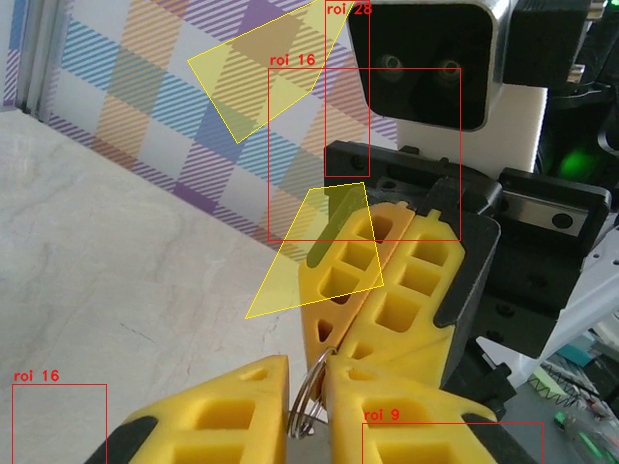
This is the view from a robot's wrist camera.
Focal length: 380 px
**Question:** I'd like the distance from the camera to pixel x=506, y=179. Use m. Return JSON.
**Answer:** {"result_m": 0.136}

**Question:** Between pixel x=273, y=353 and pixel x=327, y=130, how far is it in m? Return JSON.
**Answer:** {"result_m": 0.386}

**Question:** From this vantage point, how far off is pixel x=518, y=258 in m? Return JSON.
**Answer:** {"result_m": 0.136}

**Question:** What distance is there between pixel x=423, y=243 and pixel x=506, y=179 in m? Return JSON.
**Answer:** {"result_m": 0.045}

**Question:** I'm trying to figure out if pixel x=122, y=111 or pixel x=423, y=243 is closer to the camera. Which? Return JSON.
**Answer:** {"result": "pixel x=423, y=243"}

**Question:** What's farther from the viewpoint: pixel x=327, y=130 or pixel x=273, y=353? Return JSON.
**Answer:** {"result": "pixel x=327, y=130"}

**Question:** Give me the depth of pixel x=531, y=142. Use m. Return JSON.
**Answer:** {"result_m": 0.127}

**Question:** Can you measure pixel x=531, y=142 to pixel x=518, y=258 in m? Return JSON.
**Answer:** {"result_m": 0.041}

